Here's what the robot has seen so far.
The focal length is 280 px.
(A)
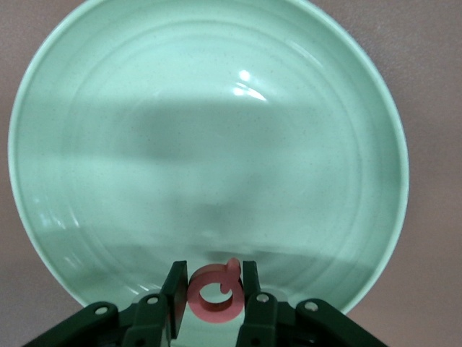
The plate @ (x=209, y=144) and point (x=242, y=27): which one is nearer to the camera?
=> Point (x=242, y=27)
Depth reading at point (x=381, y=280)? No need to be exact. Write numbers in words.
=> Six inches
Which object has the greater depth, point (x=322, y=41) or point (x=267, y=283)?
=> Point (x=267, y=283)
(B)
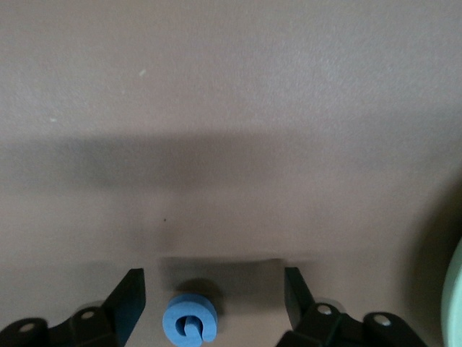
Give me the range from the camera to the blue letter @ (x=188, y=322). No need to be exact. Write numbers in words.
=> Six inches
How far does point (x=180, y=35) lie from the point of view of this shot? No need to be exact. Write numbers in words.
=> Five inches
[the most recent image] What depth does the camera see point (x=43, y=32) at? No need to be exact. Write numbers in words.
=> Six inches
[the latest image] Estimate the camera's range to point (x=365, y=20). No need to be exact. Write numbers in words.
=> Five inches
